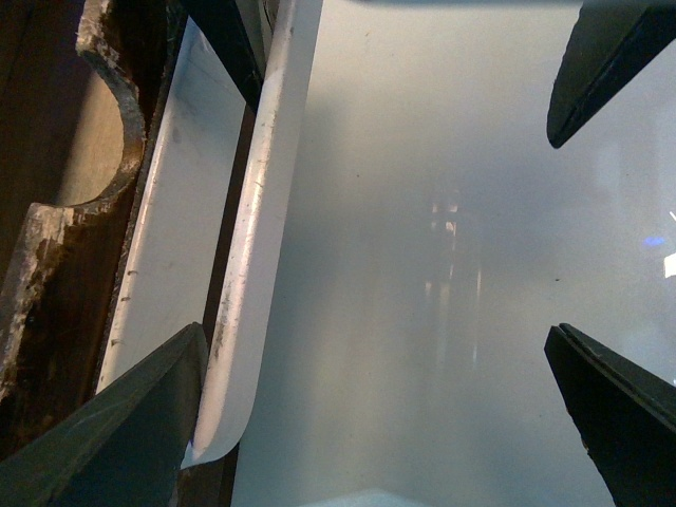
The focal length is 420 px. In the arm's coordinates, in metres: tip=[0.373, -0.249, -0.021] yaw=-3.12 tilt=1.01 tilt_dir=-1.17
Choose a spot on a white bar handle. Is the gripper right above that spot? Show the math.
White bar handle: pixel (259, 211)
Where the gripper would land: (492, 395)
Error right in the image ≈ -0.014 m
Error up in the image ≈ 0.027 m
Image right, in the arm's axes = (cos(yaw), sin(yaw)) = (cos(-3.12), sin(-3.12)) = (-1.000, -0.022)
Image up, in the arm's axes = (-sin(yaw), cos(yaw)) = (0.022, -1.000)
Move = error right · image right + error up · image up = -0.014 · (-1.000, -0.022) + 0.027 · (0.022, -1.000) = (0.015, -0.027) m
Target = tip + move = (0.373, -0.249) + (0.015, -0.027) = (0.388, -0.276) m
Length of the move = √(0.015² + (-0.027)²) = 0.031 m
Lined up (within 0.02 m)? 0.031 ≥ 0.02, so no
